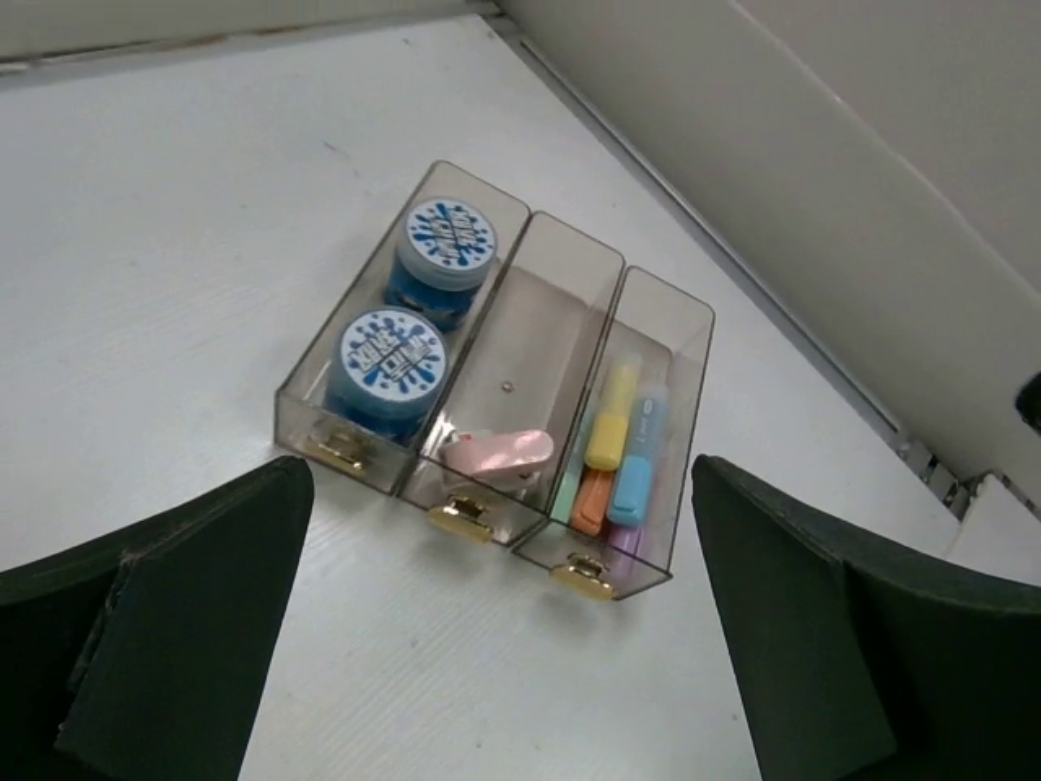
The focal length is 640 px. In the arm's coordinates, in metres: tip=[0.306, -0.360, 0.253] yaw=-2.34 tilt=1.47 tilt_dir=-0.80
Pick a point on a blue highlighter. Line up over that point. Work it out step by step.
Blue highlighter: pixel (627, 511)
Where the gripper would land: (359, 658)
Offset right in the image ≈ 0.149 m
Offset up in the image ≈ 0.091 m
Image right, in the arm's axes = (cos(yaw), sin(yaw)) = (cos(-2.34), sin(-2.34)) = (-0.696, -0.718)
Image up, in the arm's axes = (-sin(yaw), cos(yaw)) = (0.718, -0.696)
Move = offset right × image right + offset up × image up = 0.149 × (-0.696, -0.718) + 0.091 × (0.718, -0.696) = (-0.038, -0.170) m
Goal = tip + move = (0.306, -0.360) + (-0.038, -0.170) = (0.268, -0.530) m
Length of the move = √((-0.038)² + (-0.170)²) = 0.174 m
Lined up before the move (within 0.02 m)? 0.174 ≥ 0.02, so no
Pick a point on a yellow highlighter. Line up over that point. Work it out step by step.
Yellow highlighter: pixel (605, 446)
Where the gripper would land: (359, 658)
Offset right in the image ≈ 0.137 m
Offset up in the image ≈ 0.135 m
Image right, in the arm's axes = (cos(yaw), sin(yaw)) = (cos(-2.34), sin(-2.34)) = (-0.696, -0.718)
Image up, in the arm's axes = (-sin(yaw), cos(yaw)) = (0.718, -0.696)
Move = offset right × image right + offset up × image up = 0.137 × (-0.696, -0.718) + 0.135 × (0.718, -0.696) = (0.002, -0.192) m
Goal = tip + move = (0.306, -0.360) + (0.002, -0.192) = (0.308, -0.552) m
Length of the move = √(0.002² + (-0.192)²) = 0.192 m
Lined up before the move (within 0.02 m)? 0.192 ≥ 0.02, so no
